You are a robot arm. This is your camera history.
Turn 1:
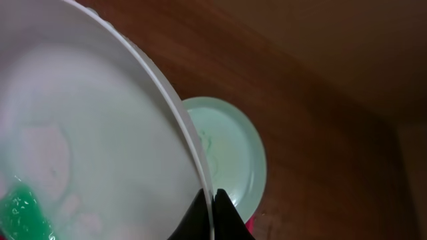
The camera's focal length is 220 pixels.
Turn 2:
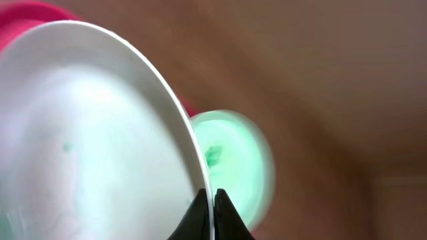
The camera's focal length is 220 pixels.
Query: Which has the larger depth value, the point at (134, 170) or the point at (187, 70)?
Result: the point at (187, 70)
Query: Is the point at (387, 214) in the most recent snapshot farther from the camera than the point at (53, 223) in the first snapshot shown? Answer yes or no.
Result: yes
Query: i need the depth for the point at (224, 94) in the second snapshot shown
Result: 40.4 centimeters
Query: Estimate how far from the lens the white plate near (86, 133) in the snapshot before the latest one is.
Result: 12.2 centimeters
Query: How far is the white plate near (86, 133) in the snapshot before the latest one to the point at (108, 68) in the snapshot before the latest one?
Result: 4.2 centimeters
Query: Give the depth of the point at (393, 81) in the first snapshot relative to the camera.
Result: 54.0 centimeters
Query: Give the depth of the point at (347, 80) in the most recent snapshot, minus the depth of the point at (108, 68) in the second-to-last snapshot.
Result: 39.8 centimeters
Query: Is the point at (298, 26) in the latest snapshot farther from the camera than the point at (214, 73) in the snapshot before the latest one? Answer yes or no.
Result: yes
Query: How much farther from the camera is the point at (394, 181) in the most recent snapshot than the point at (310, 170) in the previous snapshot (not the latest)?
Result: 29.8 centimeters
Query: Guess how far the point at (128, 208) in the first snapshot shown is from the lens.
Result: 12.1 centimeters
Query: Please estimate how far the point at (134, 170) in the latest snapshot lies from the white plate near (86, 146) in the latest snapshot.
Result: 3.7 centimeters
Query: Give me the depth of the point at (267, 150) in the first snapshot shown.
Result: 38.6 centimeters
